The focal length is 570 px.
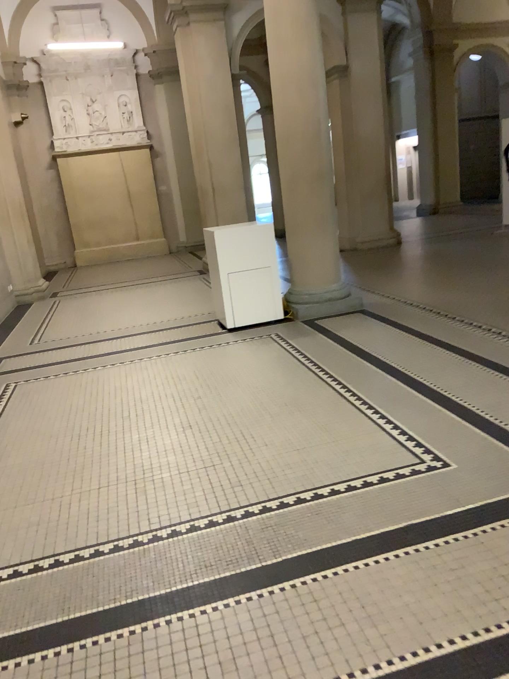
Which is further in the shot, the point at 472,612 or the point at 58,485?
the point at 58,485

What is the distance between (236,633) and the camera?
179 cm

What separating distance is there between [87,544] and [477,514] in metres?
1.59

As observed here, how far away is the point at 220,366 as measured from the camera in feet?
15.0

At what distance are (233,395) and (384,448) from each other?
1.31 m

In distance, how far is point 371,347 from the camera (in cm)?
449

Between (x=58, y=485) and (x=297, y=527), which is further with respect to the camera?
(x=58, y=485)

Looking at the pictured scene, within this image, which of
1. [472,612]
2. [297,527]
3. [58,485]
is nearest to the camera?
[472,612]

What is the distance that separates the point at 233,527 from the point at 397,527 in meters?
0.66

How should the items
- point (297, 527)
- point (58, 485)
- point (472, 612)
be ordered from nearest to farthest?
point (472, 612)
point (297, 527)
point (58, 485)

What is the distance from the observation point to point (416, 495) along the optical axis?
94.5 inches

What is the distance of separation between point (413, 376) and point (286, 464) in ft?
4.41

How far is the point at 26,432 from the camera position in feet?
12.1

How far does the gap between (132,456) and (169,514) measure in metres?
0.70

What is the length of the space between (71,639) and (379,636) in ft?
3.25

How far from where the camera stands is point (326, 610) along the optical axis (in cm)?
183

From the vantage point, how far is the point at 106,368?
4.93 metres

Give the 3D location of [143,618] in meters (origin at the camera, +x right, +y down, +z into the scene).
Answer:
(-0.38, 0.95, 1.91)

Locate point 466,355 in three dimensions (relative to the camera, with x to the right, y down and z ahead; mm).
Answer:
(1503, 127, 4031)

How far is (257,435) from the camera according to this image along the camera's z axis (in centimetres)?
320

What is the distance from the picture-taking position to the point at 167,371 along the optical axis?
4617 mm

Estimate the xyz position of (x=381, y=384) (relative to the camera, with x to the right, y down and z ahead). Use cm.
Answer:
(83, 31, 370)

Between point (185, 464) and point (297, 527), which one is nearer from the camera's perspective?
point (297, 527)
